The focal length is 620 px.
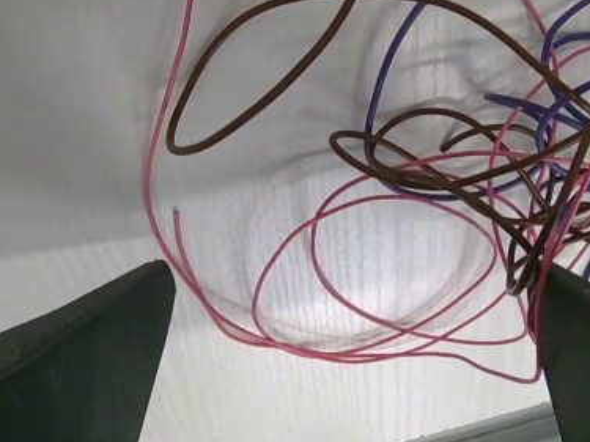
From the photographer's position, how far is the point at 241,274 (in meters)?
0.179

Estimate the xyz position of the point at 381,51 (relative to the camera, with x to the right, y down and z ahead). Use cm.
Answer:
(2.1, -4.2, 14.9)

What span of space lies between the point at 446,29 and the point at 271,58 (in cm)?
4.5

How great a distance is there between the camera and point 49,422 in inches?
3.68

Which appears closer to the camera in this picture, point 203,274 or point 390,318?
point 203,274

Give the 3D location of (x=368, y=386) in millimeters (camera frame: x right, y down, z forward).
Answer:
(25, 59, 217)

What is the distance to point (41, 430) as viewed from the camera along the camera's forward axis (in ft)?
0.300

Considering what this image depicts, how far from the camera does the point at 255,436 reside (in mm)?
219

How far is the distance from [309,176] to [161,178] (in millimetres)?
38

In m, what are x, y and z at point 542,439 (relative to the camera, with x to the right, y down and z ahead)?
(0.108, 0.097, 0.263)

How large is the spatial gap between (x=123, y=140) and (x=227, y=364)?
0.271ft

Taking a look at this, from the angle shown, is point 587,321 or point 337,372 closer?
point 587,321

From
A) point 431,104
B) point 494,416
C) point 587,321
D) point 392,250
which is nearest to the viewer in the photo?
point 587,321

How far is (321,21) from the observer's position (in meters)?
0.142

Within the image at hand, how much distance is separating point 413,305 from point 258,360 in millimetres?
53

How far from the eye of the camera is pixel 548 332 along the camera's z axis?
130mm

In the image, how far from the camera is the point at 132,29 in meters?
0.136

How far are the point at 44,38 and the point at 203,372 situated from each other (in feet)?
0.364

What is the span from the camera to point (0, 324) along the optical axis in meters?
0.172

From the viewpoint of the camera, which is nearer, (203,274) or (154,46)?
(154,46)

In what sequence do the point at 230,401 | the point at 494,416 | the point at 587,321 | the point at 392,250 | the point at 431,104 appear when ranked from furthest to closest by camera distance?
the point at 494,416 > the point at 230,401 > the point at 392,250 > the point at 431,104 > the point at 587,321

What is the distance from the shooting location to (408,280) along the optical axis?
19.3 centimetres
